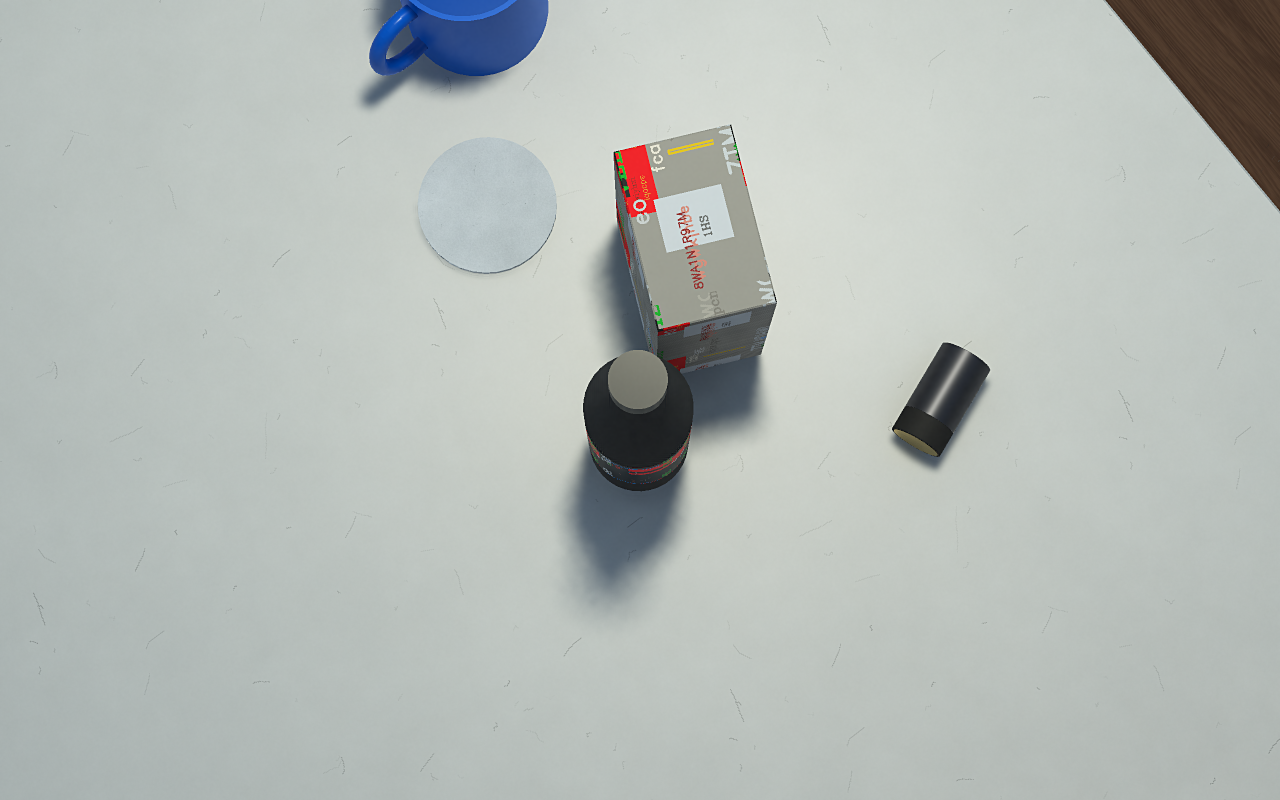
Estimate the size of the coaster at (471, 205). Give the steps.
Actual size ~ 8.5 cm
Endpoints: (418, 205), (556, 205)
Size in the image = 556 - 418 = 138 px
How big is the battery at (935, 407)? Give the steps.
Actual size ~ 6.5 cm
Endpoints: (913, 446), (968, 352)
Size in the image = sqrt((968 - 913)**2 + (446 - 352)**2) = 109 px
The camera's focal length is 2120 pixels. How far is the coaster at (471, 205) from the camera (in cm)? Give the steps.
Depth = focal length * actual size / size in the image = 2120 * 8.5 / 138 = 130.6 cm
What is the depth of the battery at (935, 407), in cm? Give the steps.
Depth = focal length * actual size / size in the image = 2120 * 6.5 / 109 = 126.4 cm
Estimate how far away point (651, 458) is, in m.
1.138
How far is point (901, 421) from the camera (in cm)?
125.7
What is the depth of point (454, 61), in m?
1.293
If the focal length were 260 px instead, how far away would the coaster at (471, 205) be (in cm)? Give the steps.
Depth = focal length * actual size / size in the image = 260 * 8.5 / 138 = 16.0 cm
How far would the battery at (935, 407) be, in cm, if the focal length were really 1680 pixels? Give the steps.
Depth = focal length * actual size / size in the image = 1680 * 6.5 / 109 = 100.2 cm
